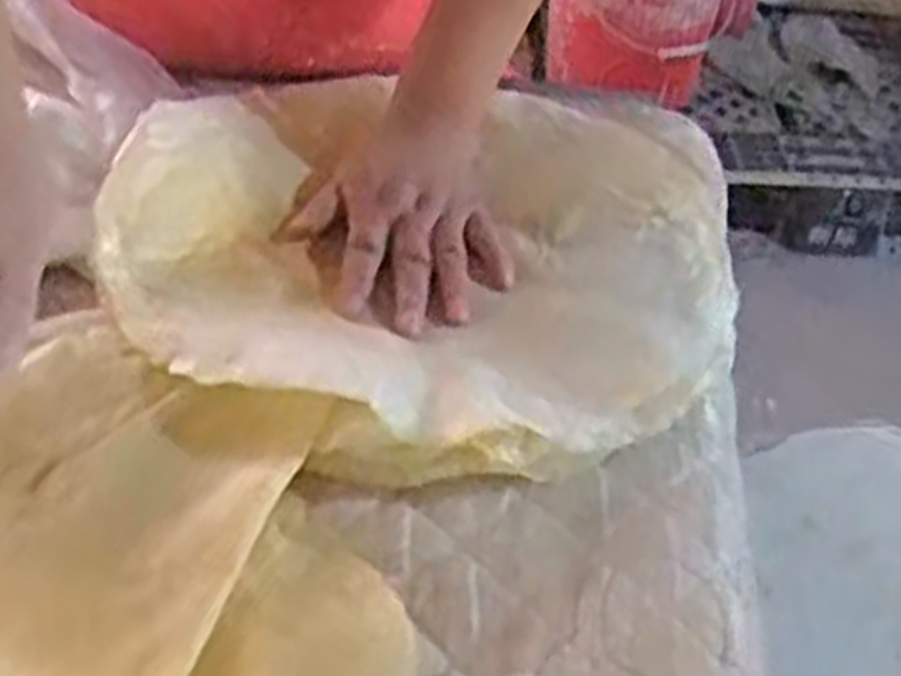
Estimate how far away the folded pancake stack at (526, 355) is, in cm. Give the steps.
Edge pixels: (94, 279), (735, 283)
True size ≈ 37.9 cm
Size in the image = sqrt((735 - 94)^2 + (283 - 279)^2) = 641 px
Focal length ≈ 1320 px
Depth = focal length * true size / size in the image = 1320 * 37.9 / 641 = 78.0 cm
